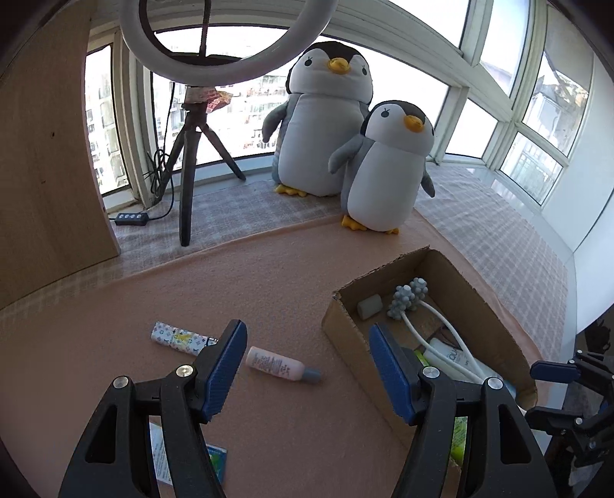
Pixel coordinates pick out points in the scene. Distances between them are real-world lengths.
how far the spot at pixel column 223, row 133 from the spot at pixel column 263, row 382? 44 centimeters.
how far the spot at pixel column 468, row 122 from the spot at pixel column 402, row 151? 90 centimeters.
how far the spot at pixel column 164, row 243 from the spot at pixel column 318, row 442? 32 centimeters.
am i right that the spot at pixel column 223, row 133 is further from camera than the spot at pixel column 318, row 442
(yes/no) Yes.
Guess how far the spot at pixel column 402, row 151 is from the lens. 28 centimeters.
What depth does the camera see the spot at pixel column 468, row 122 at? 75 centimeters.
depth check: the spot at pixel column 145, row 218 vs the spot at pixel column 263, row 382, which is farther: The spot at pixel column 145, row 218.
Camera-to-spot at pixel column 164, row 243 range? 30 centimeters.
